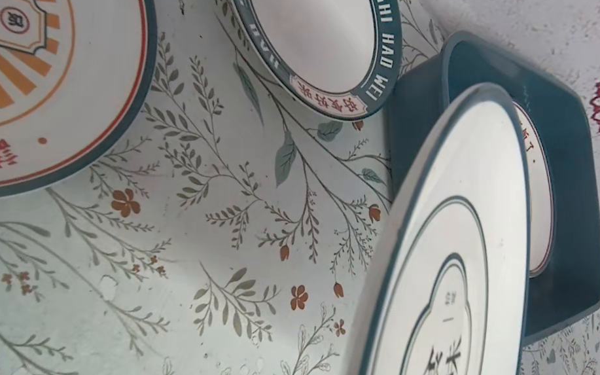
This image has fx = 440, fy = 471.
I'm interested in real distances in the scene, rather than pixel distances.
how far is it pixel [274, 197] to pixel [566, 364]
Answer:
It's about 54.6 cm.
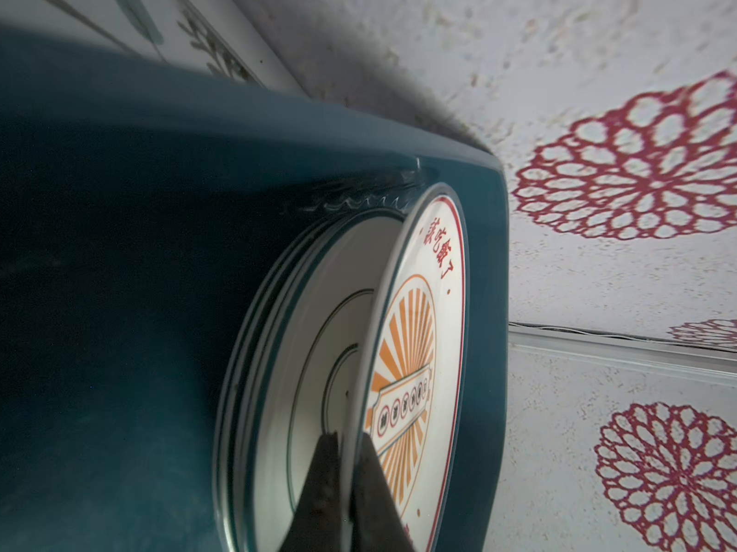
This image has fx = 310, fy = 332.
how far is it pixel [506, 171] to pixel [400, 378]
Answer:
It's about 17.9 cm.
